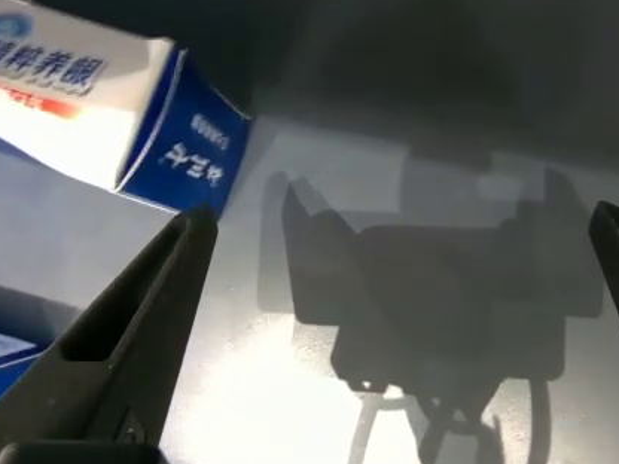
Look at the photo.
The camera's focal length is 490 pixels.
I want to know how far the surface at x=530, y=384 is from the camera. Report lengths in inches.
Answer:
Around 6.2 inches
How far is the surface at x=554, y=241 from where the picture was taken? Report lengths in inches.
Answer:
Around 6.3 inches
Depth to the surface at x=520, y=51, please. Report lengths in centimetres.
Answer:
Around 16.8 centimetres
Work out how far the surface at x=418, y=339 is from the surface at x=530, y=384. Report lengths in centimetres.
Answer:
Around 4.1 centimetres
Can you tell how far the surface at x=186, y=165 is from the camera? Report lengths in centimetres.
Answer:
Around 15.4 centimetres
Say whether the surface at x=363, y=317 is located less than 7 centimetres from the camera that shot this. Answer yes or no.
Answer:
No
